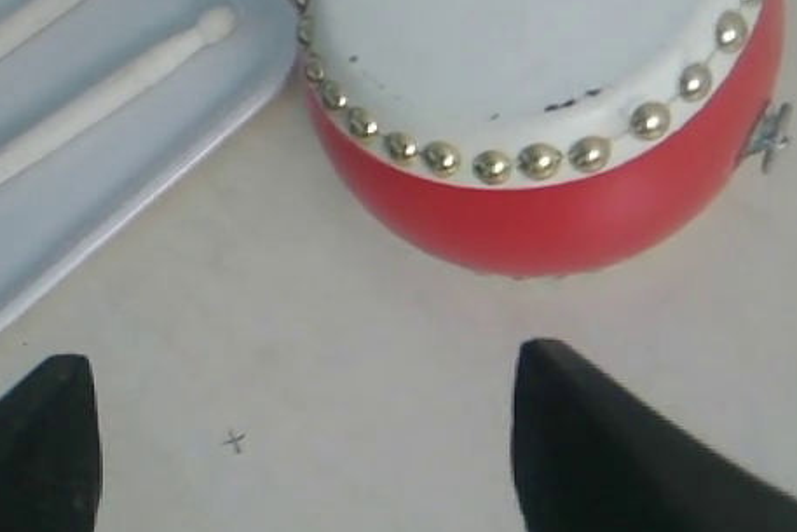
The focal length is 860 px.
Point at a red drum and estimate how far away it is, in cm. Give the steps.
Pixel: (551, 32)
Edge pixels: (305, 52), (783, 13)
Size in pixels = sqrt((783 - 305)^2 + (52 - 13)^2) = 480 px
Real size ≈ 12.3 cm
Depth = focal length * real size / size in pixels = 860 * 12.3 / 480 = 22.0 cm
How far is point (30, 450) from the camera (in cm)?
9.3
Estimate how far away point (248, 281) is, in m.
0.33
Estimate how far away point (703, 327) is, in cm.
27.1
